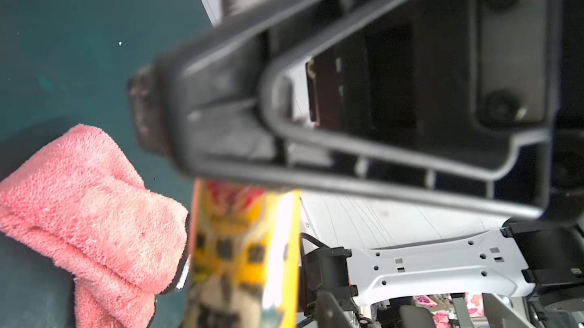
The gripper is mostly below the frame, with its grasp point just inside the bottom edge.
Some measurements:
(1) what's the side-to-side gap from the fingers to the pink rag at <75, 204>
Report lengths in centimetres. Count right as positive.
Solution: -12
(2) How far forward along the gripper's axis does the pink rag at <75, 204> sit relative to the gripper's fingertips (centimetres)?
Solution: 8
